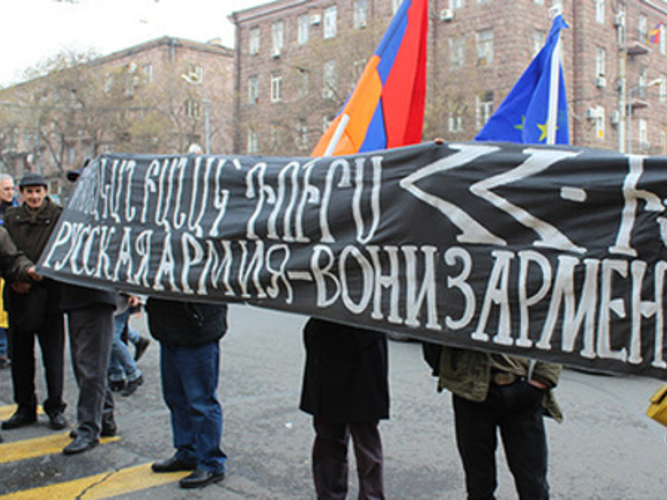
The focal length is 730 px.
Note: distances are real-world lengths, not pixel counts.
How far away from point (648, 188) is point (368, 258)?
4.40ft

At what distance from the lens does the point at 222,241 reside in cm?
427

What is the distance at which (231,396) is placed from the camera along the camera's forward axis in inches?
271

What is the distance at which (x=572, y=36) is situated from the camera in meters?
33.3

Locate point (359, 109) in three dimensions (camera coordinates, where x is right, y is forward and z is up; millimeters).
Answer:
(185, 5158, 991)

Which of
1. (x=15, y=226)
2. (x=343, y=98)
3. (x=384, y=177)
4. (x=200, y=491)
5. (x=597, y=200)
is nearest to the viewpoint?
(x=597, y=200)

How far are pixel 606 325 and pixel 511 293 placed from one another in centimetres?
42

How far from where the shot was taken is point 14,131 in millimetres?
45668

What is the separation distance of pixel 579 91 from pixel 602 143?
2635mm

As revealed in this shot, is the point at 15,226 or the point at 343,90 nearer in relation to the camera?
the point at 15,226

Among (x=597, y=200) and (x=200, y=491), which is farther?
(x=200, y=491)

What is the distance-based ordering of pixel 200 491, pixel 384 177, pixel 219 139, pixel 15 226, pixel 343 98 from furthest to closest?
1. pixel 219 139
2. pixel 343 98
3. pixel 15 226
4. pixel 200 491
5. pixel 384 177

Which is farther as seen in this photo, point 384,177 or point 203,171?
point 203,171

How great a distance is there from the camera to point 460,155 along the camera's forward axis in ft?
10.7

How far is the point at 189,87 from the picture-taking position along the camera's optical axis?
133ft

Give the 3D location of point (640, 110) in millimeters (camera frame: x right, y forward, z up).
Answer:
(15881, 37056, 7195)

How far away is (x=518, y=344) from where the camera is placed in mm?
3036

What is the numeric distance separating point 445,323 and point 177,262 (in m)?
1.93

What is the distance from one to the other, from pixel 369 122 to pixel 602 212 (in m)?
2.51

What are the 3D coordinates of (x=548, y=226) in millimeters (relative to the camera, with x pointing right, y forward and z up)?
(891, 2991, 96)

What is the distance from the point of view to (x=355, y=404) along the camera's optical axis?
385cm

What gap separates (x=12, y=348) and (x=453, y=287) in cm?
418

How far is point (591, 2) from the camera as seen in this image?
33.7 metres
